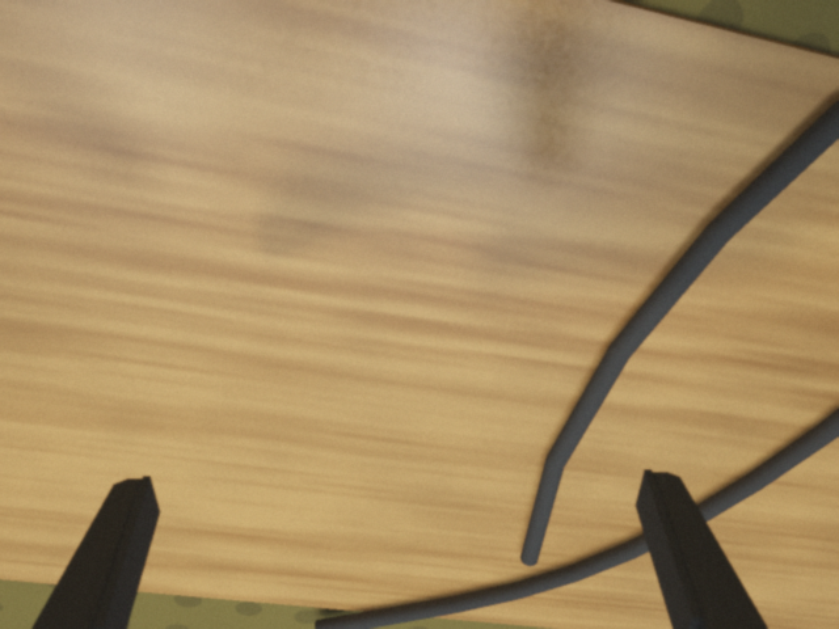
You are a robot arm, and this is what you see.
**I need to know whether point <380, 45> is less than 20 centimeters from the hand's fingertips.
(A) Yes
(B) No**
(A)

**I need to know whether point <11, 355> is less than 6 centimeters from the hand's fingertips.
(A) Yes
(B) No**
(B)

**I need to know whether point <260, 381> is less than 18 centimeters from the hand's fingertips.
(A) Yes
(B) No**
(A)

